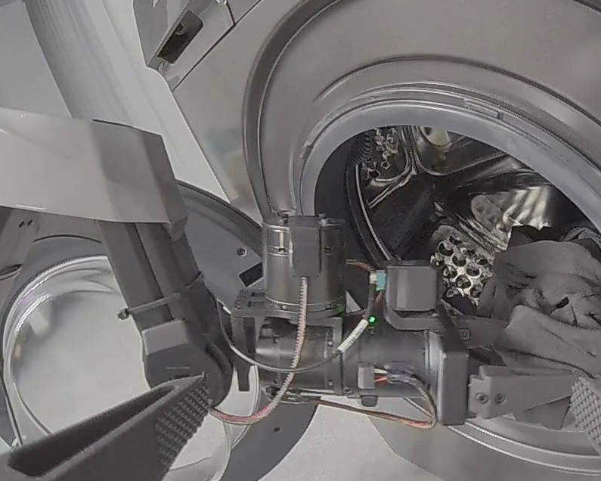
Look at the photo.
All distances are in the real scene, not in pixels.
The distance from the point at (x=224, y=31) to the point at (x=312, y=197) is 15.8 cm.
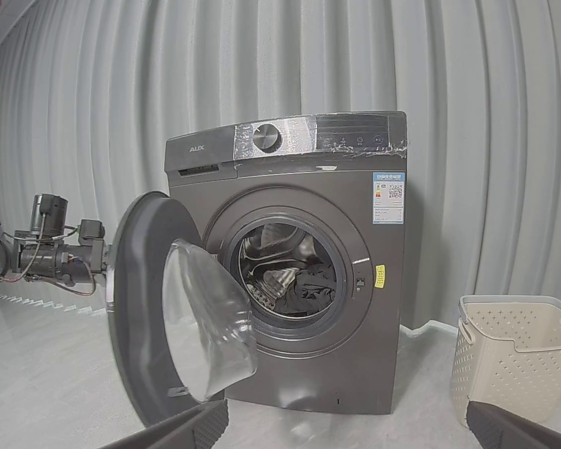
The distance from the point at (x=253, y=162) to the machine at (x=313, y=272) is 37.6 cm.
